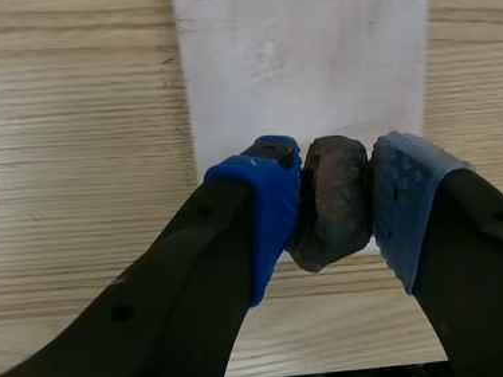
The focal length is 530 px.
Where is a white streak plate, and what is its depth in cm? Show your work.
Position in the image: (303, 40)
Opposite edges: (178, 37), (428, 7)
Size in pixels = sqrt((428 - 178)**2 + (37 - 7)**2) = 252 px
True size ~ 5.7 cm
Distance = focal length * true size / size in pixels = 530 * 5.7 / 252 = 12.0 cm
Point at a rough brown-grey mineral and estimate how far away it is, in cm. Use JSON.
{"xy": [330, 213], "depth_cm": 12.7}
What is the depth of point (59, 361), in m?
0.068
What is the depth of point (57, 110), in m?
0.137
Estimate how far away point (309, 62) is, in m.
0.123
